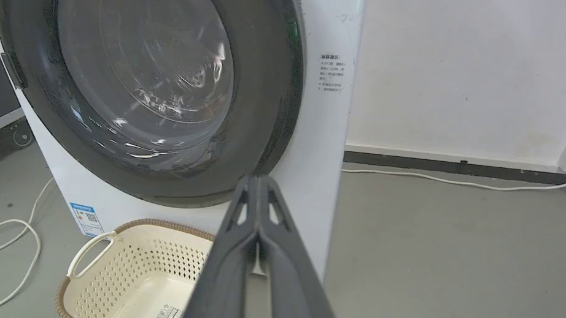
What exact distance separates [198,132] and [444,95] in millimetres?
730

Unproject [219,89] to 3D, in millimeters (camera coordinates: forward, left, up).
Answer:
(453, 97, 105)

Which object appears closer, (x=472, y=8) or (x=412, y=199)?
(x=472, y=8)

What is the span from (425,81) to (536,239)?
49.2 centimetres

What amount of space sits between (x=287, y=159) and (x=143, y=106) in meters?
0.273

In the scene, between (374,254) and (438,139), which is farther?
(438,139)

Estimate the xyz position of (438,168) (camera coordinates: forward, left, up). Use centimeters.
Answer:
(100.9, -48.9, -3.2)

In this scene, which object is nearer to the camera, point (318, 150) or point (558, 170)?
point (318, 150)

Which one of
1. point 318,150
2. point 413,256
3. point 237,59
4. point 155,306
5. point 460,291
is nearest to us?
point 237,59

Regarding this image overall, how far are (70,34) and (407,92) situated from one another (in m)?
0.837

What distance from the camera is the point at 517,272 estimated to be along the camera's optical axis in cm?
70.8

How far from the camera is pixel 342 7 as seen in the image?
34.9cm

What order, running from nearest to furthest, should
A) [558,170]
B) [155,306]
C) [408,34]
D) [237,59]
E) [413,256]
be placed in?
[237,59] < [155,306] < [413,256] < [408,34] < [558,170]

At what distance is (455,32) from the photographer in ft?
2.680

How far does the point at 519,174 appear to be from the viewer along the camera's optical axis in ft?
3.191

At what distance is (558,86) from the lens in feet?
2.783

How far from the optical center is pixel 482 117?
0.914 m

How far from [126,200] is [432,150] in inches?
35.01

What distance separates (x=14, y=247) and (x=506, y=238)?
1276mm

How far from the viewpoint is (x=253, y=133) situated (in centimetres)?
41.3

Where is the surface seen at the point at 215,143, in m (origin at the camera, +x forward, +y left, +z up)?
(0.447, 0.102, 0.024)

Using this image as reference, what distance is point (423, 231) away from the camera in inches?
31.88

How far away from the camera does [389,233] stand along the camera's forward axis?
2.633 feet
